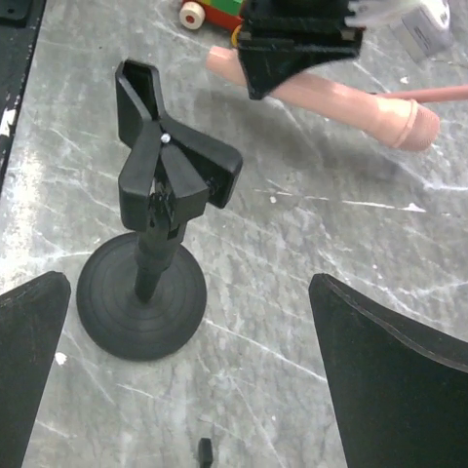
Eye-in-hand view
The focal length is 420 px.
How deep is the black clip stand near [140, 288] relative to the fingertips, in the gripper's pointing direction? about 9.9 cm
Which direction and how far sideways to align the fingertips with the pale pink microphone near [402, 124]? right 19.4 cm
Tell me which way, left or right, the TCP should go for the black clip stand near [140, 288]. left
